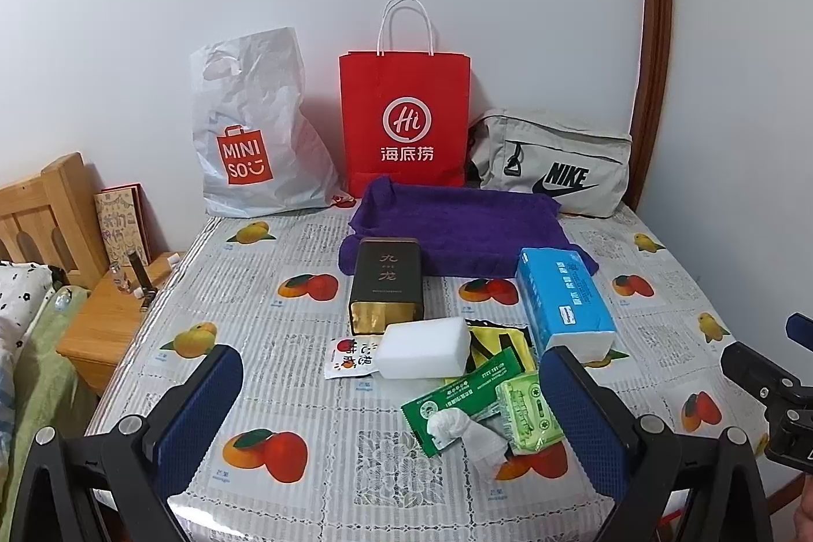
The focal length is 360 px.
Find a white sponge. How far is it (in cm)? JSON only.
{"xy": [421, 347], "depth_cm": 30.2}
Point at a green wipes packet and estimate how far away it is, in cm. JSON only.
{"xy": [531, 426], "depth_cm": 27.2}
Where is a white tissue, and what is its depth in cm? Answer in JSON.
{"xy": [486, 449], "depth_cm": 27.0}
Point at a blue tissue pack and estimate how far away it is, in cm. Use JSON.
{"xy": [566, 310], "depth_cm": 35.5}
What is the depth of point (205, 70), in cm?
44.2
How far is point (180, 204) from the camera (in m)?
0.773
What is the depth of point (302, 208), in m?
0.621
